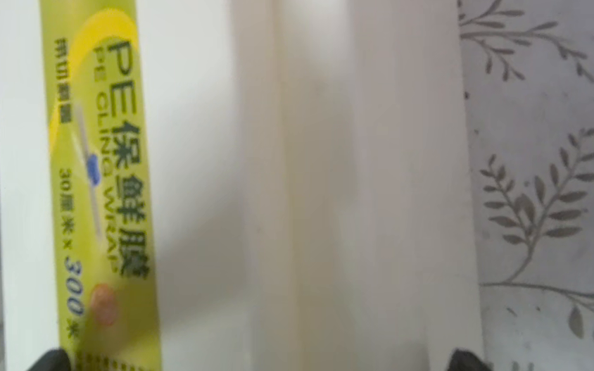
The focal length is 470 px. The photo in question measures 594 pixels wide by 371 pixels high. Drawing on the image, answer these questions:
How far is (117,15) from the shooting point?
0.292ft

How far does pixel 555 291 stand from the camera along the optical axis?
0.138m

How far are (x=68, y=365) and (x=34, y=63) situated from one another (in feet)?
0.202

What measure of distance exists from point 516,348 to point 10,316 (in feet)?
0.439

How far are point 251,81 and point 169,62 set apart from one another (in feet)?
0.054

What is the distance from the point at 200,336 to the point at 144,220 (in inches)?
0.89

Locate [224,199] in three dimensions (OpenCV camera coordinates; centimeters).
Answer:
(-1.3, 0.2, 8.4)

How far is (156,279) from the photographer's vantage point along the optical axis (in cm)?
9.2

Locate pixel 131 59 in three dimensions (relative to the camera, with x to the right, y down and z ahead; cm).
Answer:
(-3.3, -2.3, 8.8)

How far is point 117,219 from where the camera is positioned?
0.310 ft

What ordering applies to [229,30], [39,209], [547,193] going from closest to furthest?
[229,30]
[39,209]
[547,193]

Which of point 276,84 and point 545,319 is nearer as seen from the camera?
point 276,84

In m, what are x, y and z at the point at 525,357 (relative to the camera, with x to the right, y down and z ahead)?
(0.062, 0.043, 0.145)

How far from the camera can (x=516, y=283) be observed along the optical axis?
0.470ft

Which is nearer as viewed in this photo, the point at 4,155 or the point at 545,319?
the point at 4,155

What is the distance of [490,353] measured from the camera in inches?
5.89

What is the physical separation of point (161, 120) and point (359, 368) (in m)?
0.055

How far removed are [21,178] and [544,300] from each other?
0.457ft

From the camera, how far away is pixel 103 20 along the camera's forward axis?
0.091 meters

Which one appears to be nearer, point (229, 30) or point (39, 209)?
point (229, 30)

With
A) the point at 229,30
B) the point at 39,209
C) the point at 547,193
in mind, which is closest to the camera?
the point at 229,30

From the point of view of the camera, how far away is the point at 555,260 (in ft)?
0.450

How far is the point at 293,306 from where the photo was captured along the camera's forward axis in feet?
0.300
